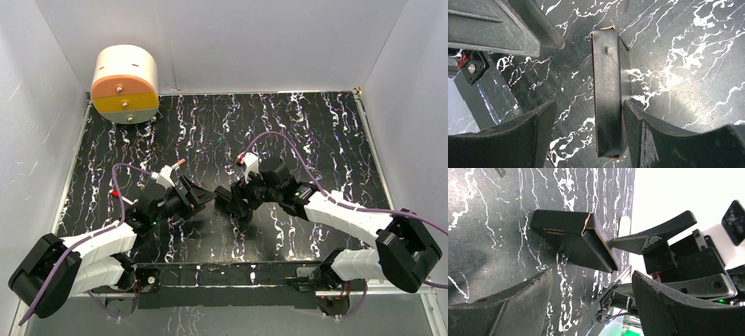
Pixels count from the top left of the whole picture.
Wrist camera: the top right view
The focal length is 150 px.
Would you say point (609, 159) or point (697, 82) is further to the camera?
point (609, 159)

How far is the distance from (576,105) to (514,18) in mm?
168

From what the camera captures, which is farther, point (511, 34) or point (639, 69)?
point (639, 69)

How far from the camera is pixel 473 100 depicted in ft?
1.123

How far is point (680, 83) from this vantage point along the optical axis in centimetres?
20.3

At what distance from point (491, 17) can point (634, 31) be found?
0.179m

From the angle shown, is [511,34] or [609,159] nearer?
[511,34]

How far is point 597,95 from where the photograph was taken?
144mm

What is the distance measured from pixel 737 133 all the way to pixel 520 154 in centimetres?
8.8

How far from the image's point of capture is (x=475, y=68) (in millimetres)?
336

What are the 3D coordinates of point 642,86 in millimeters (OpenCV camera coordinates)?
(67, 1, 220)

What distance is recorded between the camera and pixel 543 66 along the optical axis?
0.917 feet

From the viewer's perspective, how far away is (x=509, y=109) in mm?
308

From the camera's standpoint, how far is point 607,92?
0.144 metres

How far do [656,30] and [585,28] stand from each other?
0.368ft

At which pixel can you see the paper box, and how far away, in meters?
(607, 94), 0.144 meters

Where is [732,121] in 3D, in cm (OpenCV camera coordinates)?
(16.5, 4.4, 18.3)

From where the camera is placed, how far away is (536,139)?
0.099 meters
